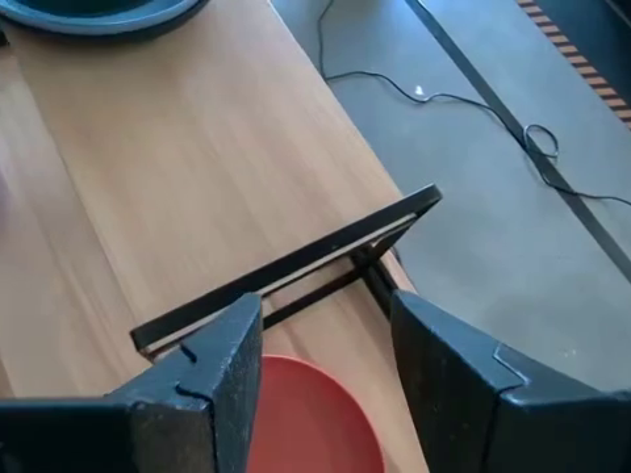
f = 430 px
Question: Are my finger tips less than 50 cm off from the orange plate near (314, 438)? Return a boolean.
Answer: True

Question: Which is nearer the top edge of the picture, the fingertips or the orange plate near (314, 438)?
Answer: The fingertips

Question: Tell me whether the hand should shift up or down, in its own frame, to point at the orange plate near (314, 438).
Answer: Down

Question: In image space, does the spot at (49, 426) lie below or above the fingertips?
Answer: Below

